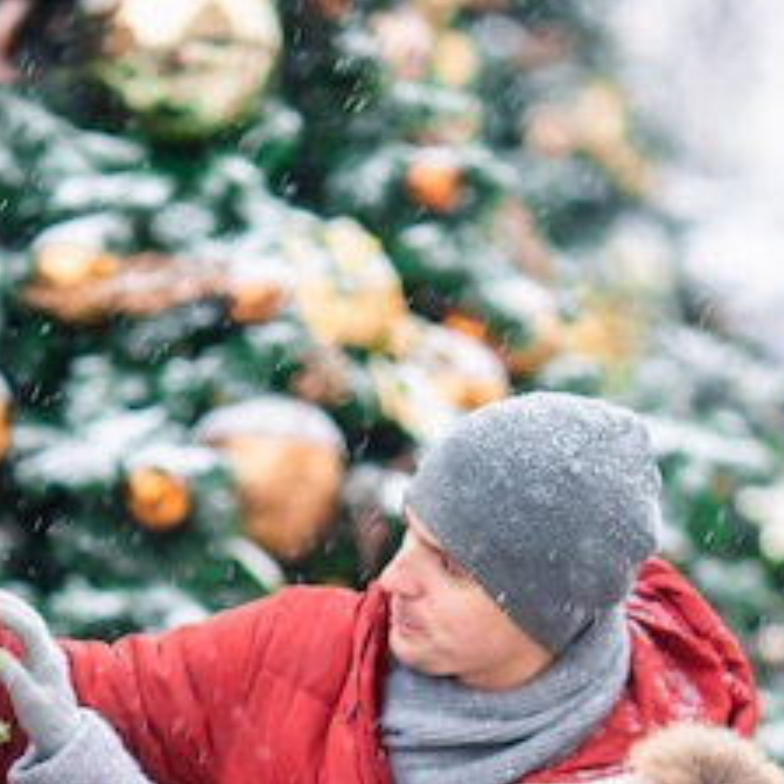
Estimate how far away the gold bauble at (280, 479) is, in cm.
545.1
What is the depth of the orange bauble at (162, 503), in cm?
540.5
